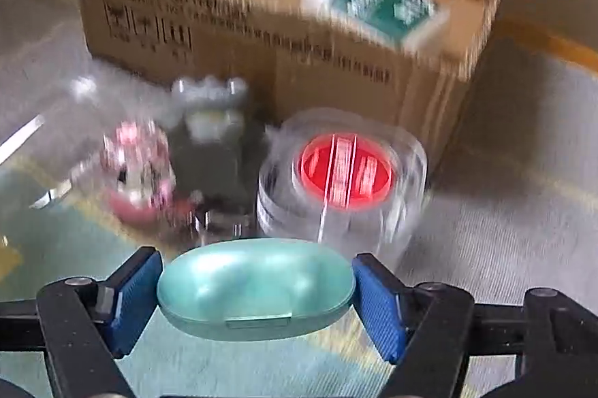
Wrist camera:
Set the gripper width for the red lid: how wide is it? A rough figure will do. 0.05 meters
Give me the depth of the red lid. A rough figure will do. 0.22 meters
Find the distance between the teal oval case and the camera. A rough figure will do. 0.11 meters
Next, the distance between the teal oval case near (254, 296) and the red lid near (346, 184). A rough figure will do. 0.12 meters
